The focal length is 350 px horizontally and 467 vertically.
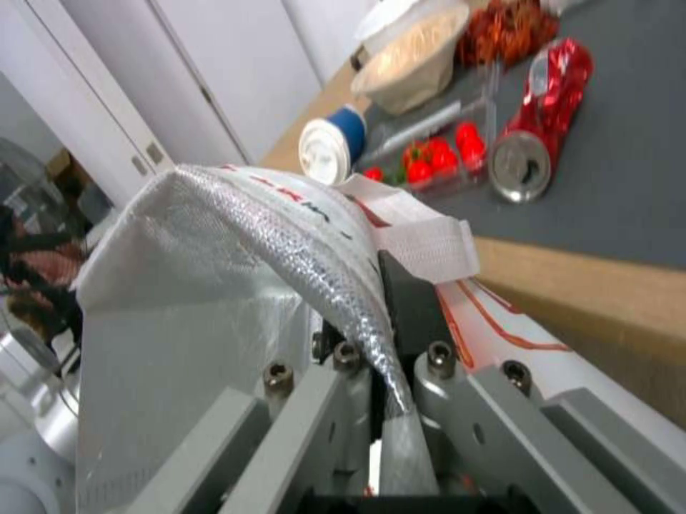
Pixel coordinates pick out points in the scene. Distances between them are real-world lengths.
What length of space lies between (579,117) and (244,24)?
112.2 centimetres

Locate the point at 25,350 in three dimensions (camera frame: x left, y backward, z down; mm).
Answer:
(283, -302, 61)

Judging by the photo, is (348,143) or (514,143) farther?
(348,143)

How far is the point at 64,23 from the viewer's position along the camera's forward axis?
2.802 ft

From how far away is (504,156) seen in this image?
0.997 ft

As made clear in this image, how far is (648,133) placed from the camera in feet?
0.934

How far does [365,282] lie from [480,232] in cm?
25.4

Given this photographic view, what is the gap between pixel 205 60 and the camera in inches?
44.06

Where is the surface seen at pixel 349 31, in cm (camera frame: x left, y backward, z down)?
(-1.3, -115.5, -57.7)

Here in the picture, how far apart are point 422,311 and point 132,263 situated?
0.152m

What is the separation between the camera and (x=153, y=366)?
8.05 inches

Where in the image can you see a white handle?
(421, 239)

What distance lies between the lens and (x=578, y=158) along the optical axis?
311 mm

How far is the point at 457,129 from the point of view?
40.3 cm

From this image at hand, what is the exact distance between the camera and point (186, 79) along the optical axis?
110.4 centimetres

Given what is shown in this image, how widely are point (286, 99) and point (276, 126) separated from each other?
87mm

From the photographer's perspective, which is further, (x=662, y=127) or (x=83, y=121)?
(x=83, y=121)
